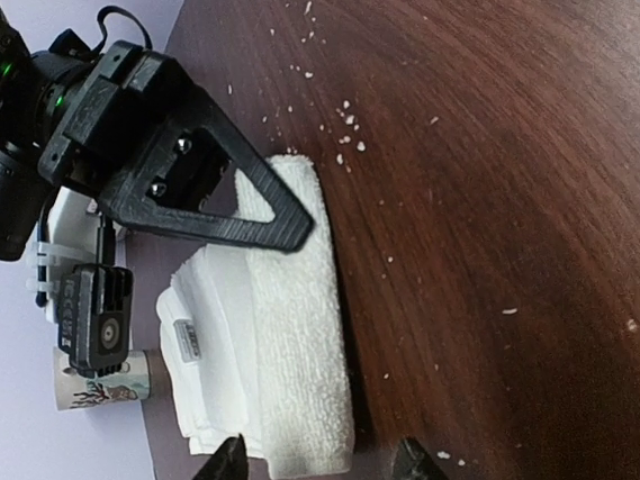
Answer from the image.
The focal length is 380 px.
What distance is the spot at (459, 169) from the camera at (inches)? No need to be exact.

~4in

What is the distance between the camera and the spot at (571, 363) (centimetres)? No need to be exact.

~8cm

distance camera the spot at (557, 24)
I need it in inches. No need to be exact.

~3in

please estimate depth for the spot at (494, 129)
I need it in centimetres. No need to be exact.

~10cm

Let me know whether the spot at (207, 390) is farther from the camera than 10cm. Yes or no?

yes

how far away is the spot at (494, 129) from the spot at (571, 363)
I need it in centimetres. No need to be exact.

~7cm

